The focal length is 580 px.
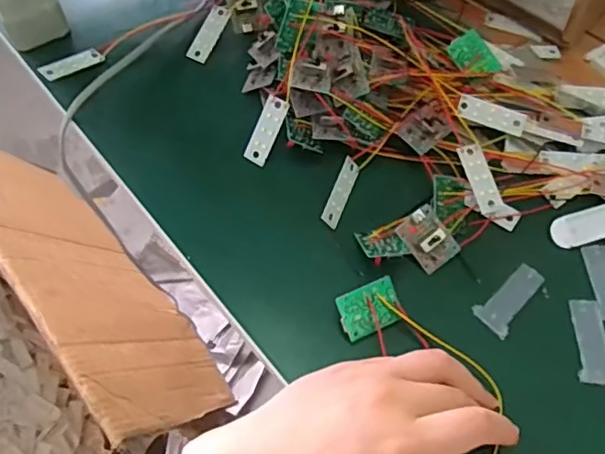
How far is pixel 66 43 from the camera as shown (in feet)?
1.45

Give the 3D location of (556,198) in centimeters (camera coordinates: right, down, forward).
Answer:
(16.6, -1.8, 37.5)

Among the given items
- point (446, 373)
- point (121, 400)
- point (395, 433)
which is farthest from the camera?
point (121, 400)

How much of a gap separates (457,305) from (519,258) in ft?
0.17

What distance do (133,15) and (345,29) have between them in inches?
7.11

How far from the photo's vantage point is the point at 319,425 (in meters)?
0.27

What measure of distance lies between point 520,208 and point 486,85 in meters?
0.09

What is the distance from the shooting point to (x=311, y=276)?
0.35 m

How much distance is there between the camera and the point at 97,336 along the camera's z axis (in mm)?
625

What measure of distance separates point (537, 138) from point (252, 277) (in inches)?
8.37

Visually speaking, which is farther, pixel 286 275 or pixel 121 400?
pixel 121 400

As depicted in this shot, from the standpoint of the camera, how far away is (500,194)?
0.36 meters

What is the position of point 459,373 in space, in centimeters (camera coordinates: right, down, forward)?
(8.1, 7.5, 29.6)

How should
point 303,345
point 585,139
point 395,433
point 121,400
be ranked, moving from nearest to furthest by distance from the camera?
point 395,433, point 303,345, point 585,139, point 121,400

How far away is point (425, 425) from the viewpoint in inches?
10.25

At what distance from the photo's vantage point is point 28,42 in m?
0.43

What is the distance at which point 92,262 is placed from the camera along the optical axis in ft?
2.49

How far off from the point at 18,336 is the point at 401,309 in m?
0.81

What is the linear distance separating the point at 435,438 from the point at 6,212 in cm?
60.3

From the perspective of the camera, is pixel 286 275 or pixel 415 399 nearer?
pixel 415 399

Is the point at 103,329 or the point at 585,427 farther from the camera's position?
the point at 103,329

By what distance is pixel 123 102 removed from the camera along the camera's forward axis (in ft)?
1.37

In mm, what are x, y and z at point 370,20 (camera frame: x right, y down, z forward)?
(49, -148, 412)
